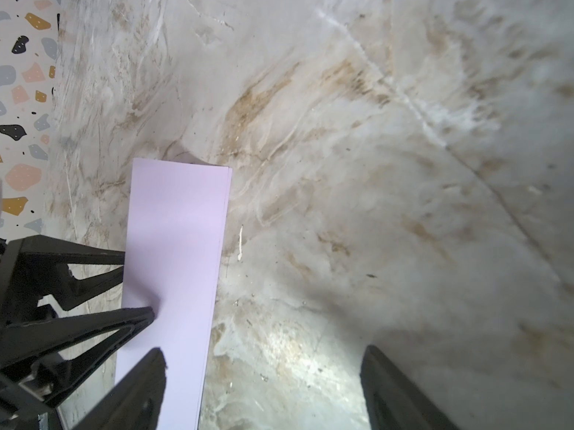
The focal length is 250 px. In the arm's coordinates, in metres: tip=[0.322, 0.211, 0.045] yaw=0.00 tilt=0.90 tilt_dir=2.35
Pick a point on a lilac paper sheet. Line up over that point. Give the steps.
Lilac paper sheet: at (178, 193)
Spot straight below the gripper: (303, 339)
Gap right in the picture ≈ -0.090 m
Gap up in the picture ≈ 0.076 m
Picture right, in the arm's axes = (cos(yaw), sin(yaw)) = (cos(0.00), sin(0.00)) = (1.000, 0.000)
Picture up, in the arm's axes = (-sin(yaw), cos(yaw)) = (0.000, 1.000)
Move = gap right × picture right + gap up × picture up = -0.090 × (1.000, 0.000) + 0.076 × (0.000, 1.000) = (-0.090, 0.076) m
New position = tip + move = (0.322, 0.211) + (-0.090, 0.076) = (0.232, 0.287) m
Length of the move = √((-0.090)² + 0.076²) = 0.118 m
Lined up before the move (within 0.02 m)? 0.118 ≥ 0.02, so no
